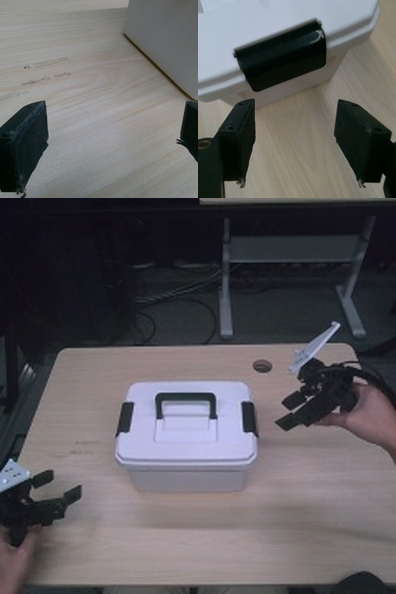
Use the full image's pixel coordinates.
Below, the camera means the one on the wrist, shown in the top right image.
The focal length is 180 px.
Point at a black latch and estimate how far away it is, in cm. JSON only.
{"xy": [280, 54], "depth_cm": 13.5}
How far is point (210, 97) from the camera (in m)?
0.152
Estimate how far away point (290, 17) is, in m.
0.141
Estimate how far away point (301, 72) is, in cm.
15.1
